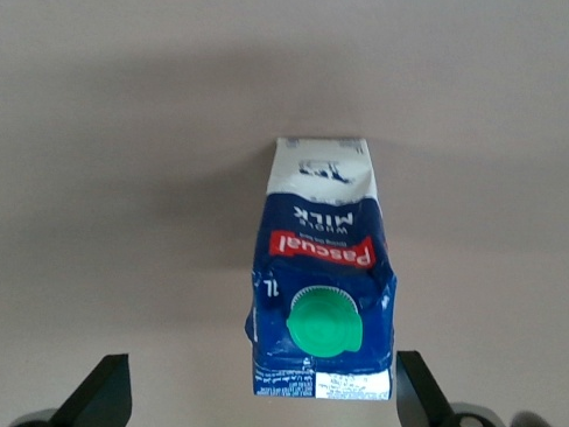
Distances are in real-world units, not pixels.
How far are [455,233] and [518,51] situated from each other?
0.540 feet

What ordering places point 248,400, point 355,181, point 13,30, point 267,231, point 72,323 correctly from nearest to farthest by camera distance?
1. point 267,231
2. point 355,181
3. point 13,30
4. point 72,323
5. point 248,400

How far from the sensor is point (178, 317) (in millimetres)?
472

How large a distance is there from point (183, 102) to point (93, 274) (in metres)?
0.20

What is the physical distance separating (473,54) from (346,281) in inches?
9.32

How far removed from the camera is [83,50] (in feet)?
1.18

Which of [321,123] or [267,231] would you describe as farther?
[321,123]

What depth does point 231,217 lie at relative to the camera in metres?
0.42

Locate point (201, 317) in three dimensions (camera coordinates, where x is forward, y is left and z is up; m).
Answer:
(0.470, 0.085, -0.107)

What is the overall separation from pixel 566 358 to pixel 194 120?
1.481ft

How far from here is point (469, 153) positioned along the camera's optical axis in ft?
1.25

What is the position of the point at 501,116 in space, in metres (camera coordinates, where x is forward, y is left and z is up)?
(0.367, -0.181, 0.081)

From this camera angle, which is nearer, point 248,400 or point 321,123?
point 321,123

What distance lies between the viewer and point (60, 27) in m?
0.35

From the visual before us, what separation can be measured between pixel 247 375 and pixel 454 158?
0.32m

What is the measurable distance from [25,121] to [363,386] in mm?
349

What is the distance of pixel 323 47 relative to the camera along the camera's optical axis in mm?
350

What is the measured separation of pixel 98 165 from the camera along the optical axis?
0.40 metres

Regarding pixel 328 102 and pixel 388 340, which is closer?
pixel 388 340

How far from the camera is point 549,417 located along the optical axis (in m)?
0.51

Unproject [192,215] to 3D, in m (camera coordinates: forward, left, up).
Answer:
(0.419, 0.084, -0.001)

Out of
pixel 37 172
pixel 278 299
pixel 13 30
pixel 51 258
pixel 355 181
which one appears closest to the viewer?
pixel 278 299

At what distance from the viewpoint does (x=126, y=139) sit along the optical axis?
39.0cm
